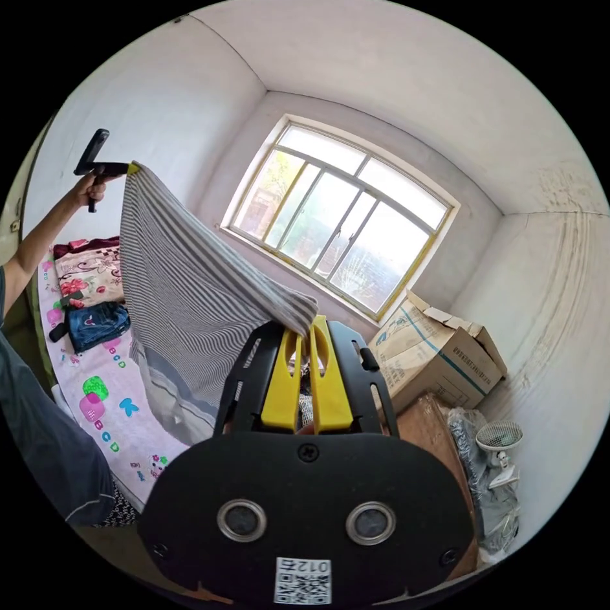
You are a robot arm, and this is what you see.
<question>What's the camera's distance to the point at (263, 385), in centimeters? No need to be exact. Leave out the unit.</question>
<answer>7</answer>
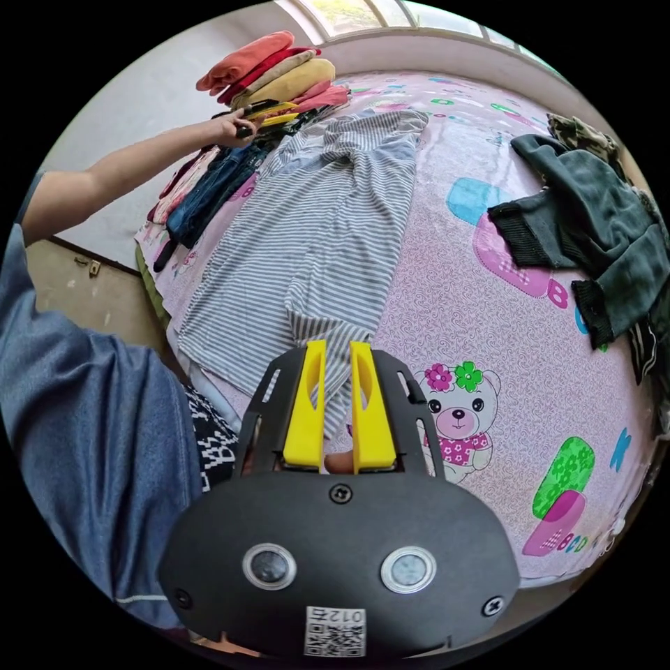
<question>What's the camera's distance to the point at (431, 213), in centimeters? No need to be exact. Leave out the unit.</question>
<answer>26</answer>
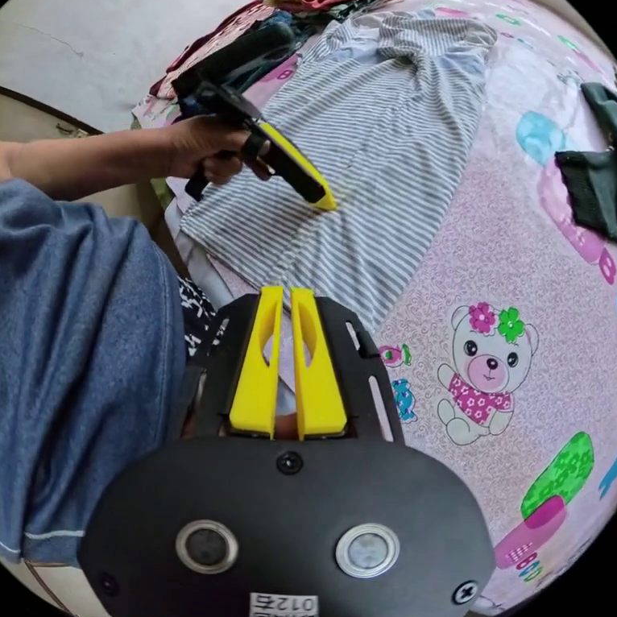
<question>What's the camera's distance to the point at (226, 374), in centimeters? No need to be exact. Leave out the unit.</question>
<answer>7</answer>
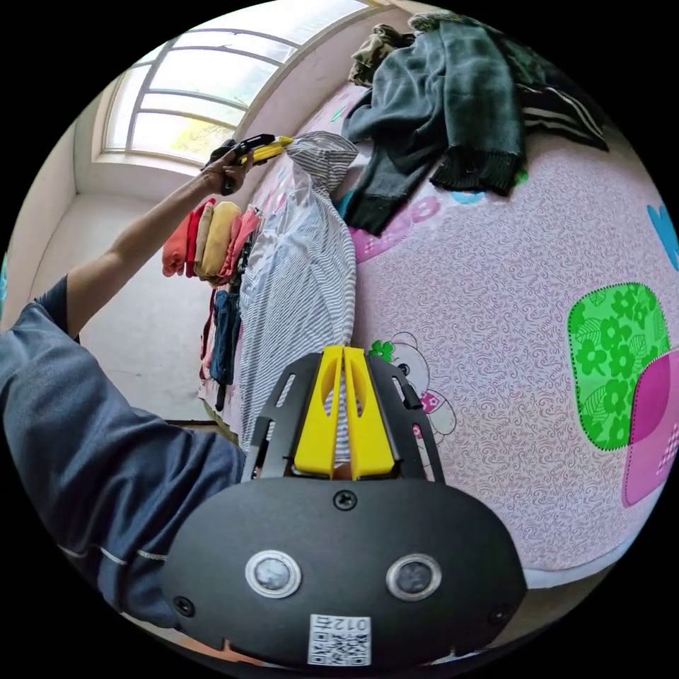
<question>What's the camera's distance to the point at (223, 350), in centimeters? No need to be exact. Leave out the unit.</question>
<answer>75</answer>
